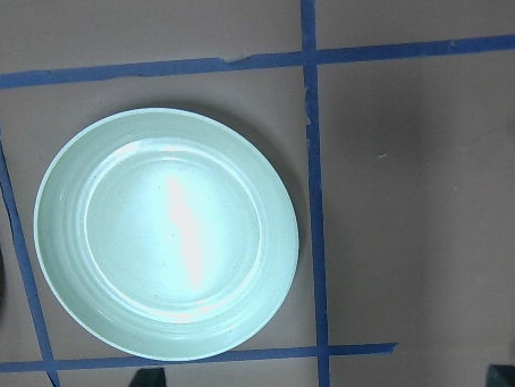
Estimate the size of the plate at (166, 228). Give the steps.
True size ≈ 19.6 cm
Opposite edges: (34, 234), (297, 234)
Size in pixels = 297 - 34 = 263 px
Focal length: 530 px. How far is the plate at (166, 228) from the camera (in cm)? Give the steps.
Depth = focal length * true size / size in pixels = 530 * 19.6 / 263 = 39.5 cm
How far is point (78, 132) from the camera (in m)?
0.39
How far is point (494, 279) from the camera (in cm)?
42.8
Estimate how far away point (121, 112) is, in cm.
36.4
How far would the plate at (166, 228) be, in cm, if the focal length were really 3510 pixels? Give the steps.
Depth = focal length * true size / size in pixels = 3510 * 19.6 / 263 = 261.6 cm
